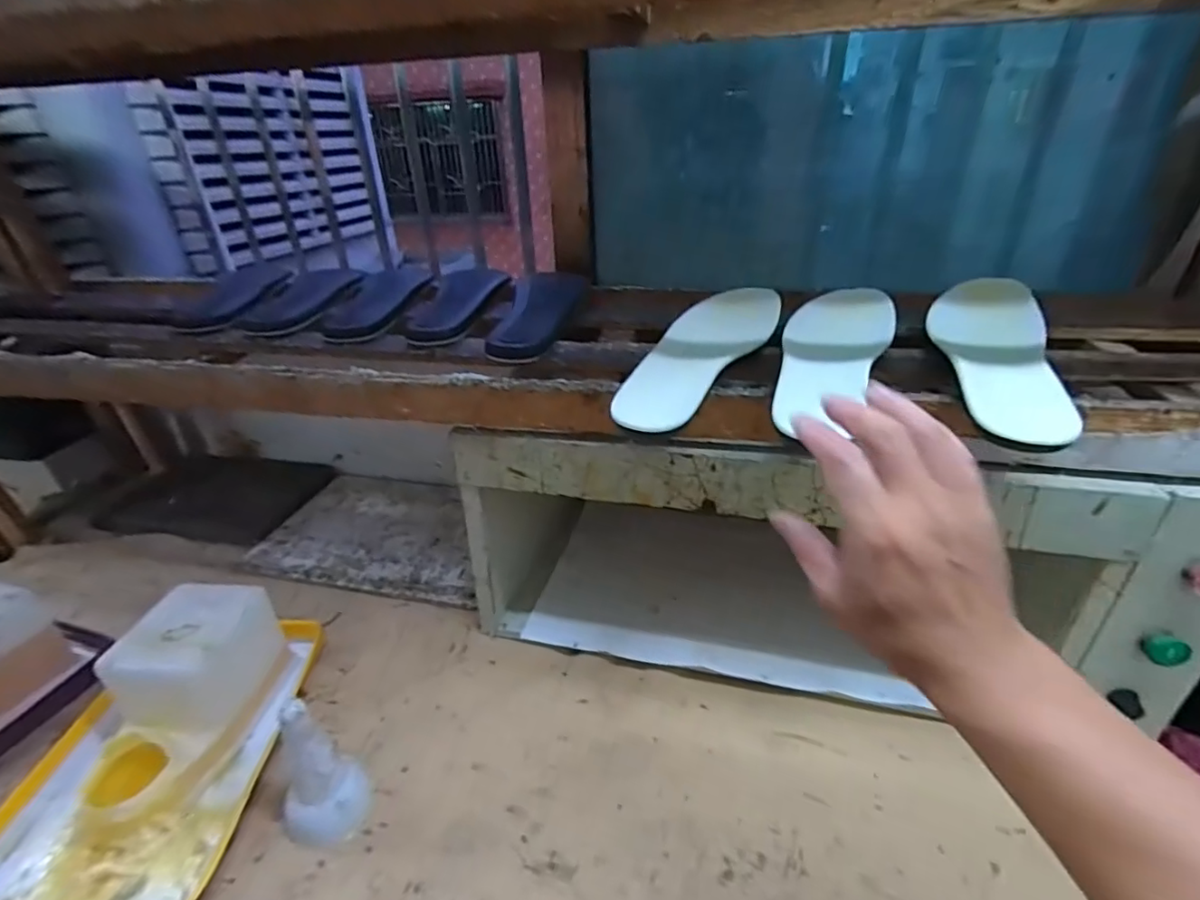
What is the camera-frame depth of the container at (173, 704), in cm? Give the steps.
Opposite edges: (268, 596), (81, 818)
Real span across the line of sight ~ 28.5 cm
Span in pixels = sqrt((268 - 81)**2 + (818 - 596)**2) = 290 px
Focal length ~ 560 px
Distance = focal length * real span / span in pixels = 560 * 28.5 / 290 = 55.0 cm
